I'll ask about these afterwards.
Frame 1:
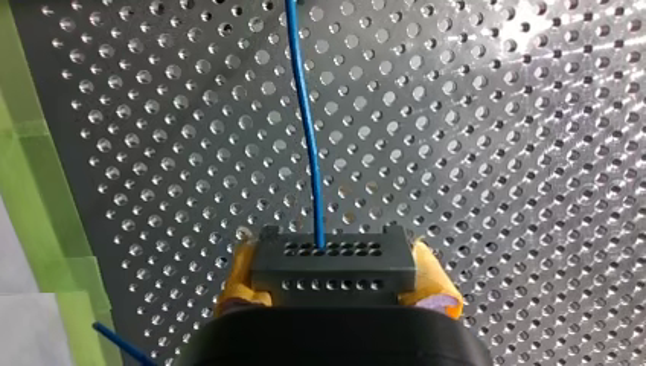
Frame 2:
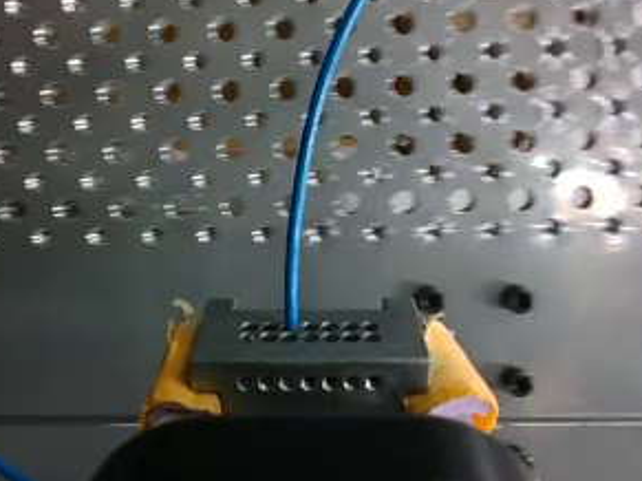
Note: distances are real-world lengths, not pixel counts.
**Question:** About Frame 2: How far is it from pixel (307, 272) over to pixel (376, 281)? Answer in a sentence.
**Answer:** The straight-line distance between pixel (307, 272) and pixel (376, 281) is 25 mm.

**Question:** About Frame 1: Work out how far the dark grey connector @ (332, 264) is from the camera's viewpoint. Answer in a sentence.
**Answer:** The dark grey connector @ (332, 264) has a depth from the camera of 115 mm.

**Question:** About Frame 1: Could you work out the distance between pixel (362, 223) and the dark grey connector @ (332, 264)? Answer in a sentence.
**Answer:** The distance of pixel (362, 223) from the dark grey connector @ (332, 264) is about 223 mm.

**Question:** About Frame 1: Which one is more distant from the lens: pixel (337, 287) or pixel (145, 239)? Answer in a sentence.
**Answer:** Of pixel (337, 287) and pixel (145, 239), the one sitting further away is pixel (145, 239).

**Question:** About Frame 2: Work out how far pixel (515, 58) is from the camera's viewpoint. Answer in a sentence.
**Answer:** From the lens, pixel (515, 58) is about 226 mm away.

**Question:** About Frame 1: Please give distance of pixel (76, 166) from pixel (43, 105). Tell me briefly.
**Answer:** Straight-line distance, pixel (76, 166) to pixel (43, 105): 46 mm.

